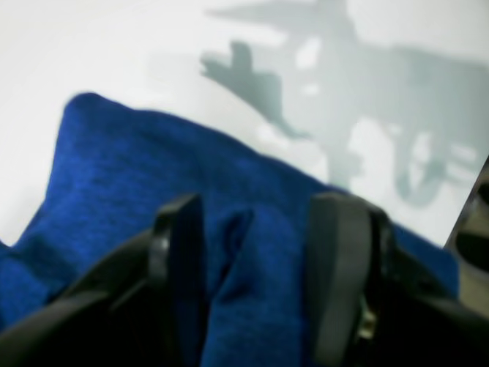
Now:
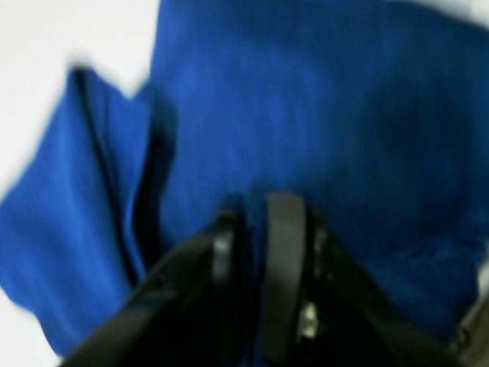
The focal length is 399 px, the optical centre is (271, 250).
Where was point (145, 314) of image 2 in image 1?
on the gripper
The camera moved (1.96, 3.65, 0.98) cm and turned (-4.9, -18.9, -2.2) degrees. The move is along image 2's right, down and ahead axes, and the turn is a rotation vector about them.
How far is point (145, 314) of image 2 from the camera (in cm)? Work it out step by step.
Match in image 1: it moves with the camera, so can't triangulate
Estimated depth ≈ 7.7 cm
